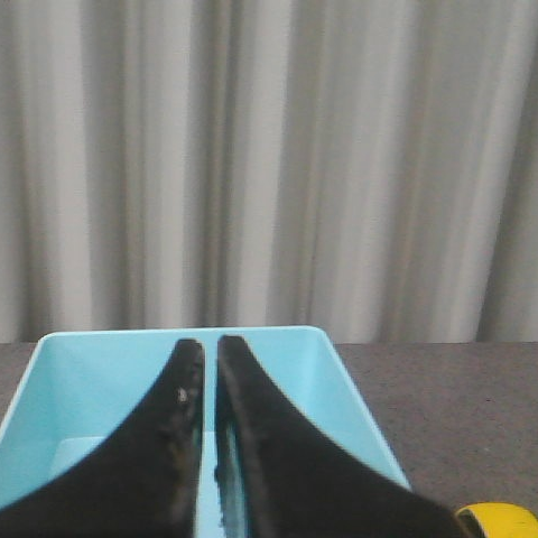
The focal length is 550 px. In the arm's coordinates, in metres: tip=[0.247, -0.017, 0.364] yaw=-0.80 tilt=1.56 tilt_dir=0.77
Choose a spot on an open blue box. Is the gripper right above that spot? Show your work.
Open blue box: at (64, 387)
Spot straight below the gripper: below the image
Error right in the image ≈ -0.099 m
Error up in the image ≈ 0.300 m
Image right, in the arm's axes = (cos(yaw), sin(yaw)) = (cos(-0.80), sin(-0.80)) = (0.697, -0.717)
Image up, in the arm's axes = (-sin(yaw), cos(yaw)) = (0.717, 0.697)
Move = error right · image right + error up · image up = -0.099 · (0.697, -0.717) + 0.300 · (0.717, 0.697) = (0.146, 0.280) m
Target = tip + move = (0.247, -0.017) + (0.146, 0.280) = (0.393, 0.263) m
Distance to move = √(0.146² + 0.280²) = 0.316 m
Lined up (within 0.02 m)? 0.316 ≥ 0.02, so no
